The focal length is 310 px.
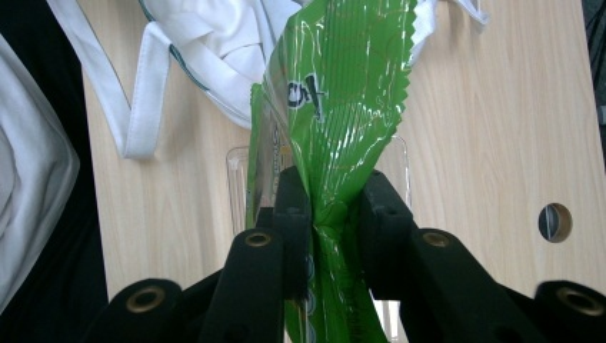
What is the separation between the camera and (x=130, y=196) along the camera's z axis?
0.31 meters

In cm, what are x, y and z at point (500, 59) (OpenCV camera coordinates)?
(24.4, -13.8, 38.0)

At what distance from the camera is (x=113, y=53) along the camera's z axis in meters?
0.31

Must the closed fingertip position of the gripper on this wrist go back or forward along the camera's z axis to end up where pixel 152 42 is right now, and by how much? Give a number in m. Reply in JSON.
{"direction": "forward", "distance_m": 0.122}

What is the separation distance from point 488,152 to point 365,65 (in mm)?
362

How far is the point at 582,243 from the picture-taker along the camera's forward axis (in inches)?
15.34

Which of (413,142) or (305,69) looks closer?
(305,69)

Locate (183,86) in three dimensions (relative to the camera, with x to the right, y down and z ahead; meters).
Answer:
(-0.123, -0.088, 0.320)

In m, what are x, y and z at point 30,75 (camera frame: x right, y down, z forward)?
(-0.305, -0.108, 0.346)

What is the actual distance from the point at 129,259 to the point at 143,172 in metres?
0.09

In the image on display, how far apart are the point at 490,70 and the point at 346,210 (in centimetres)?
38.7

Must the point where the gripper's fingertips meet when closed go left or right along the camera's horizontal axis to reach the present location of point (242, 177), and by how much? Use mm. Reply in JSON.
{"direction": "left", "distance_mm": 71}

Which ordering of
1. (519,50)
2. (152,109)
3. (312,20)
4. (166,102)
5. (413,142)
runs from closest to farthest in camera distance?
(312,20) < (152,109) < (166,102) < (413,142) < (519,50)

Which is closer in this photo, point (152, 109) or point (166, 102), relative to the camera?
point (152, 109)

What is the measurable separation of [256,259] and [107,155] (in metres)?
0.31

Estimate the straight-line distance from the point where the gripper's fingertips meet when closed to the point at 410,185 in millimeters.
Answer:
269

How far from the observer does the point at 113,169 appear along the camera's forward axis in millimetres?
307

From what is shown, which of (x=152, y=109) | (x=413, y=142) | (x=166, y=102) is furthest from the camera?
(x=413, y=142)

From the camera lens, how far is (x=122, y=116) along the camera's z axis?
1.004ft

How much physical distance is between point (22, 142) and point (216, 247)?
22.5cm

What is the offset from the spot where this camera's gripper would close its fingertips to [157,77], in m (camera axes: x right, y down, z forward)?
(-0.127, -0.083, 0.140)

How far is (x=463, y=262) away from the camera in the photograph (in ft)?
0.21

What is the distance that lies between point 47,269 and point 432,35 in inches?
20.64

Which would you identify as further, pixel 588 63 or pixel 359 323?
pixel 588 63

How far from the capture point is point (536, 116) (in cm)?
38.5

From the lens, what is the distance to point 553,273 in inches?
15.02

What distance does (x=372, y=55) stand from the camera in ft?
0.25
